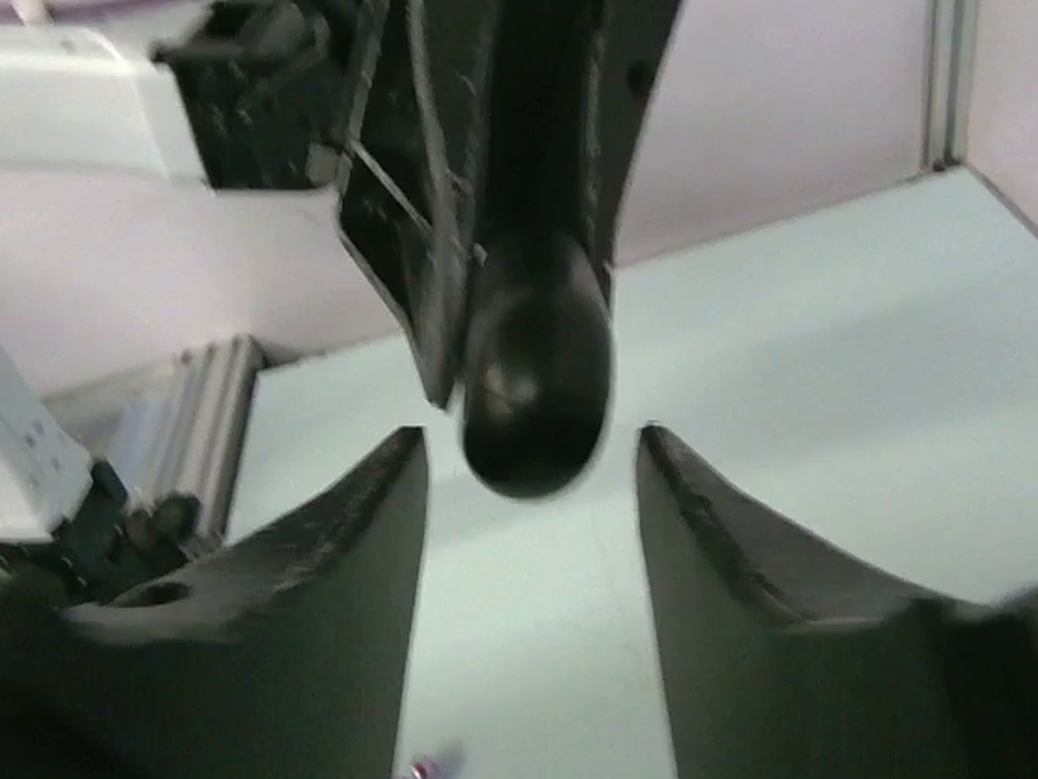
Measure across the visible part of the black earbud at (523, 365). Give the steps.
Physical span ≈ 2.3 cm
Edge pixels: (464, 365), (611, 365)
Span in the image = 611 − 464 = 147 px
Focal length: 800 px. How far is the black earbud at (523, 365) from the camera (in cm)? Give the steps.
Depth = focal length × physical span ÷ span in the image = 800 × 2.3 ÷ 147 = 12.5 cm
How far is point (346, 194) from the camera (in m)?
0.212
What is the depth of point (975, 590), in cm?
46.5
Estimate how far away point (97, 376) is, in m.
0.885
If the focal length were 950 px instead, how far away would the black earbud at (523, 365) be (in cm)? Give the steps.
Depth = focal length × physical span ÷ span in the image = 950 × 2.3 ÷ 147 = 14.9 cm
